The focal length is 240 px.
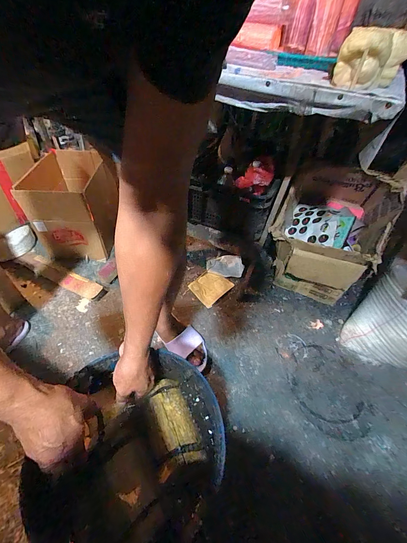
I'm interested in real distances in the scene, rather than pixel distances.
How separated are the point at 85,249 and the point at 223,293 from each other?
59.2 centimetres

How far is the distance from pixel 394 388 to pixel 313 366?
0.269 m

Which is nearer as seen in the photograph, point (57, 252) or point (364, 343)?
point (364, 343)

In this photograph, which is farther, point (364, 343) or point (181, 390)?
point (364, 343)

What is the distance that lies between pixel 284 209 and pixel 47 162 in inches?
39.00

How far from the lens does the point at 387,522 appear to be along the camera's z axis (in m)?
0.566

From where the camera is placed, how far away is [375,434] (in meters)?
0.696

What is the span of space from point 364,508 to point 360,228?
0.845 meters

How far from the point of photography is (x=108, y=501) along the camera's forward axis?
39.4 cm

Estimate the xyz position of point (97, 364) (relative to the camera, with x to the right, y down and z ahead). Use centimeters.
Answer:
(-20.5, 17.9, 47.4)

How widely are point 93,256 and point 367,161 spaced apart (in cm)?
97.6

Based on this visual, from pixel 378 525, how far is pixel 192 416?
52.3 cm

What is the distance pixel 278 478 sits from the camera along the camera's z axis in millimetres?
607

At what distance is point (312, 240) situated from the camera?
89.0 cm

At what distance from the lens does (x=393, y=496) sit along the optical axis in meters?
0.606

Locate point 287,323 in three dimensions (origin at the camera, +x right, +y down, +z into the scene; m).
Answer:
(0.314, 0.193, 0.917)

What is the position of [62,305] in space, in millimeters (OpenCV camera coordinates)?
(-515, 125, 898)

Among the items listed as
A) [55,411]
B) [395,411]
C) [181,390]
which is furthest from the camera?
[395,411]

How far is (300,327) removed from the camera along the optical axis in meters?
0.915

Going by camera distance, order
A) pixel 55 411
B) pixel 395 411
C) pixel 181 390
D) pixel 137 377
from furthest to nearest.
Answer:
pixel 395 411, pixel 181 390, pixel 137 377, pixel 55 411

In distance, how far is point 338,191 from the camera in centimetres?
101.8

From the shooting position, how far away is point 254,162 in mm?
900

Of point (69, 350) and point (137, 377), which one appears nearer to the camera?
point (137, 377)
